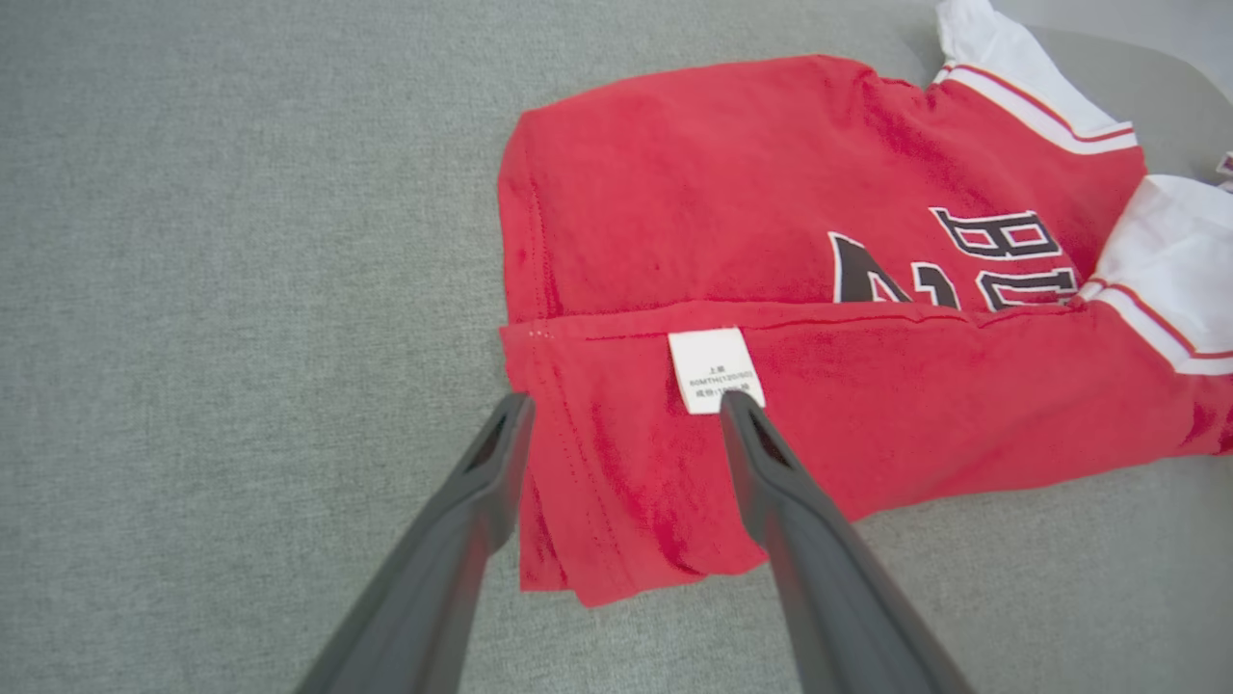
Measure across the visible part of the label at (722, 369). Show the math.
Actual size ≈ 2.8 cm
Endpoints: (676, 376), (753, 365)
Apparent size = sqrt((753 - 676)^2 + (376 - 365)^2) = 78 px
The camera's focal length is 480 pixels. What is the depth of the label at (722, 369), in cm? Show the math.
Depth = focal length * actual size / apparent size = 480 * 2.8 / 78 = 17.2 cm
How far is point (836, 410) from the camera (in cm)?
17.6
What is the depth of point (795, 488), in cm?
7.6
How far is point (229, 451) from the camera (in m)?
0.155
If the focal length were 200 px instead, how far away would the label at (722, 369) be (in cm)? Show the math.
Depth = focal length * actual size / apparent size = 200 * 2.8 / 78 = 7.2 cm
